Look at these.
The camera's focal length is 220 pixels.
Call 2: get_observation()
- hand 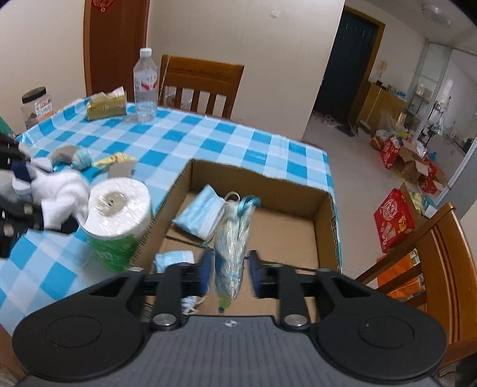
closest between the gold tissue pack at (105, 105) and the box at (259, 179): The box.
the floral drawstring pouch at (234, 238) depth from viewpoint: 0.14 meters.
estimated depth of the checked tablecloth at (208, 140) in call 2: 0.58 meters.
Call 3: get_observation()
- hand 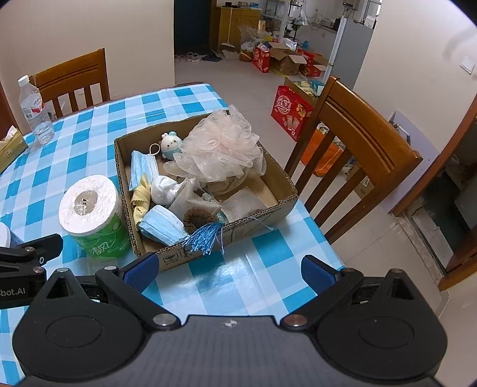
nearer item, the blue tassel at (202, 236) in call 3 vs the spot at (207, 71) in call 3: The blue tassel at (202, 236) in call 3.
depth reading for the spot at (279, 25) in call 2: 1.44 meters.
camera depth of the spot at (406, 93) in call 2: 2.63 meters.
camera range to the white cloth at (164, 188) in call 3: 0.35 meters.
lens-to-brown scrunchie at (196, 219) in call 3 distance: 0.32 meters.
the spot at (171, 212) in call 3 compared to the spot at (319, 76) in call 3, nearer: The spot at (171, 212) in call 3.
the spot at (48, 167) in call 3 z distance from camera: 0.42 meters.
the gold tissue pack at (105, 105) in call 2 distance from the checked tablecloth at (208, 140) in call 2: 0.37 meters.
